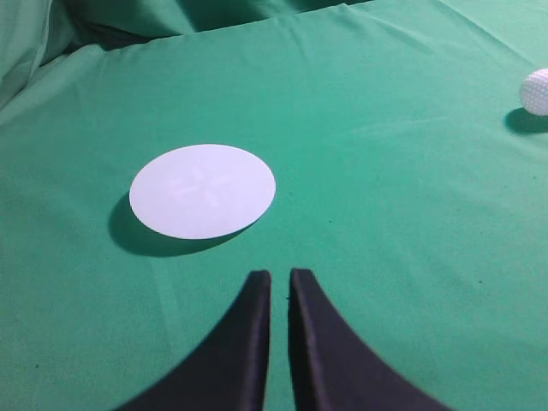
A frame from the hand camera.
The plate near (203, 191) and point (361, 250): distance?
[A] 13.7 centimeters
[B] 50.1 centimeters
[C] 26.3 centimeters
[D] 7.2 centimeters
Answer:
[A] 13.7 centimeters
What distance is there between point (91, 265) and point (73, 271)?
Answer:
1.2 centimeters
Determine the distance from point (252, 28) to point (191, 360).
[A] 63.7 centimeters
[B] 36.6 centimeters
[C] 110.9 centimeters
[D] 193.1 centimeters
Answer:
[A] 63.7 centimeters
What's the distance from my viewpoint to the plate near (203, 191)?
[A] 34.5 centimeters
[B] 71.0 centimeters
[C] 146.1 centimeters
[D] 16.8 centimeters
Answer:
[A] 34.5 centimeters
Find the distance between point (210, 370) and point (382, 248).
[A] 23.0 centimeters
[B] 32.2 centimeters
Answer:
[A] 23.0 centimeters
